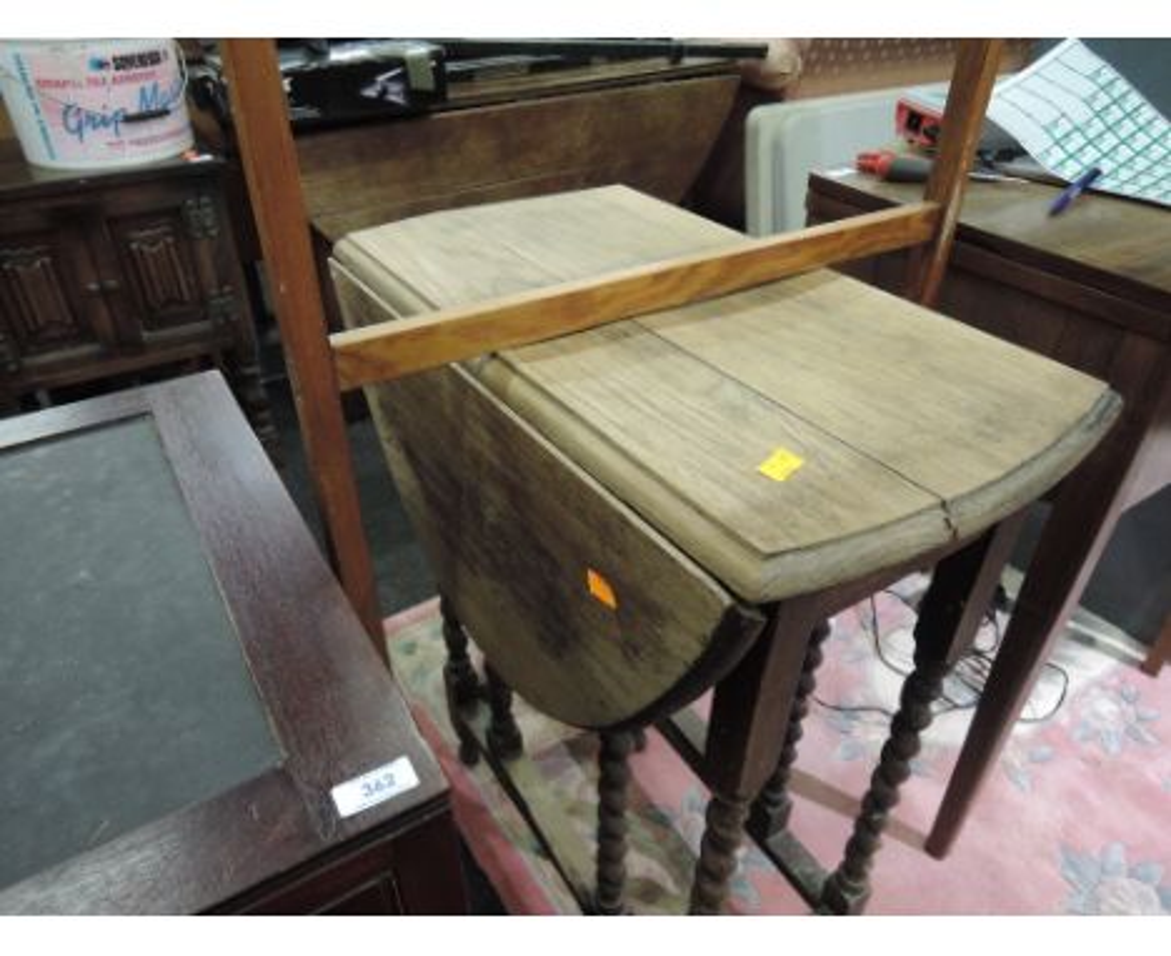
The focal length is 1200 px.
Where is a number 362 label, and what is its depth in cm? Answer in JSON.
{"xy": [374, 787], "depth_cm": 78.2}
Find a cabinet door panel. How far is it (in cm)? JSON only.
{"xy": [171, 264], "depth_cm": 170.7}
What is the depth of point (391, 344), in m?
0.84
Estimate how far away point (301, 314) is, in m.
0.80
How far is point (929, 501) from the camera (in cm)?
78.3
